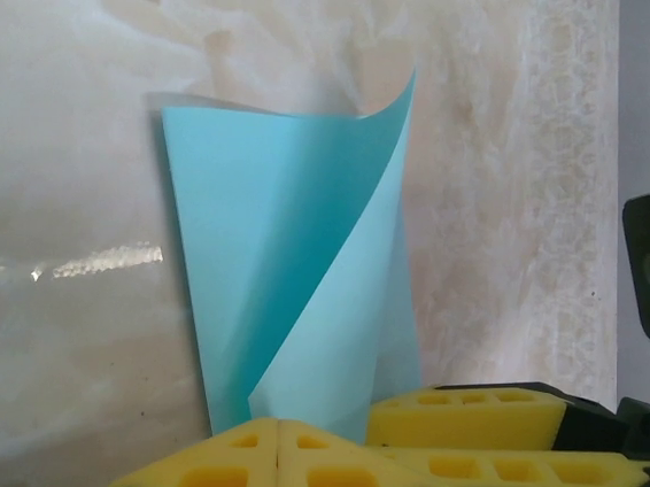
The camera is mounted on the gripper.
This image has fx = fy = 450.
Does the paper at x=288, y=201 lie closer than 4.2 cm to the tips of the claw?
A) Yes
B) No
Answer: B)
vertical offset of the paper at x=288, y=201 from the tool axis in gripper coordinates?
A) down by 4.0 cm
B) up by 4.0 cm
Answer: B)
